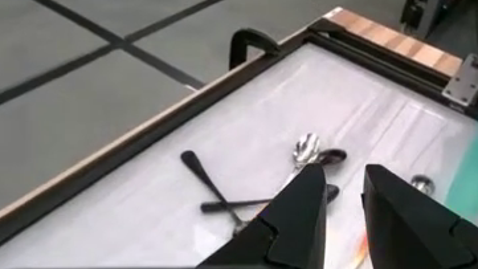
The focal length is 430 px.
<question>how far is the black-handled spoon @ column 213, row 206 in front of gripper along the direction its pointing
[A] 35cm
[B] 22cm</question>
<answer>A</answer>
<question>What direction, left or right, puts the gripper in line with the black-handled spoon @ column 213, row 206?
[A] right
[B] left</question>
<answer>B</answer>
